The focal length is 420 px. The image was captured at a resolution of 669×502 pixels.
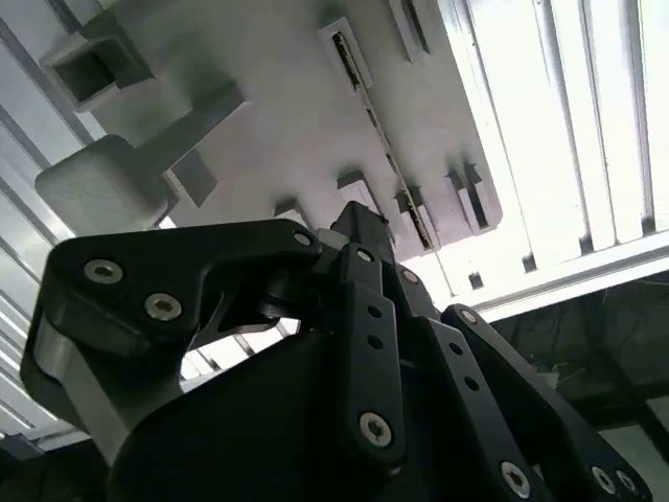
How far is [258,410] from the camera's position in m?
0.067

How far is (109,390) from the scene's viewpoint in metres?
0.067

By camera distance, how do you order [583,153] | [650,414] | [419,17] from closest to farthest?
[419,17] < [583,153] < [650,414]

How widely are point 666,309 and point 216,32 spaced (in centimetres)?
157.0

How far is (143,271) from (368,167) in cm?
20.0

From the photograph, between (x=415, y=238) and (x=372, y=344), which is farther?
(x=415, y=238)

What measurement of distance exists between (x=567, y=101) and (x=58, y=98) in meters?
0.309

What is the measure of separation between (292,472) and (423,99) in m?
0.221

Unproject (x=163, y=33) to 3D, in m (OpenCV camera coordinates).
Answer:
(-0.094, -0.118, 0.226)

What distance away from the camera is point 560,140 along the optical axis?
254mm

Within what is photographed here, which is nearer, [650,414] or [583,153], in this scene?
[583,153]

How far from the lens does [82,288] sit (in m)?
0.068

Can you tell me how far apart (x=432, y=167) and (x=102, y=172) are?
0.629 feet

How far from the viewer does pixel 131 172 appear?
0.417 feet

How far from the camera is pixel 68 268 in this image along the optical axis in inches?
2.77

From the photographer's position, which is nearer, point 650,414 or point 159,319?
point 159,319

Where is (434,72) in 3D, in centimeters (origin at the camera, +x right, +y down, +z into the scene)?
(5.7, -9.8, 23.0)

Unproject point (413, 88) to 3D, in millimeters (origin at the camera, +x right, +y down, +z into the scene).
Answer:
(46, -91, 235)

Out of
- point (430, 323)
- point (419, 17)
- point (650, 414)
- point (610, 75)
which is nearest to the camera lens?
point (430, 323)

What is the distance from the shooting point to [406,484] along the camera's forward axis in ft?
0.213

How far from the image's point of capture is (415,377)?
0.091 m

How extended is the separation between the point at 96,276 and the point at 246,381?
32 millimetres

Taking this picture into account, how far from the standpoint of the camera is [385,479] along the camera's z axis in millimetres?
60
